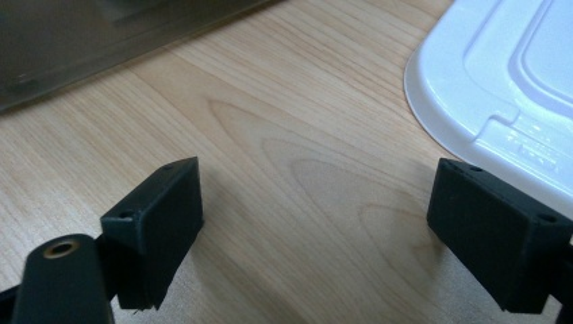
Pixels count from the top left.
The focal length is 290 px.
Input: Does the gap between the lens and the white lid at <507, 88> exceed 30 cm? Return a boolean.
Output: false
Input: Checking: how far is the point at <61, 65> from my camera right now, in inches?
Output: That's 5.4 in.
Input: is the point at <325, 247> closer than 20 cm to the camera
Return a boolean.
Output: true
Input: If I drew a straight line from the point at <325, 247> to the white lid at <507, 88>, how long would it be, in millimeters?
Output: Around 100 mm.
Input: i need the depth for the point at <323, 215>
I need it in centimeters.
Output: Estimated at 10.2 cm.
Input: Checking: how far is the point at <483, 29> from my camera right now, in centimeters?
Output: I'd say 13.2 cm.
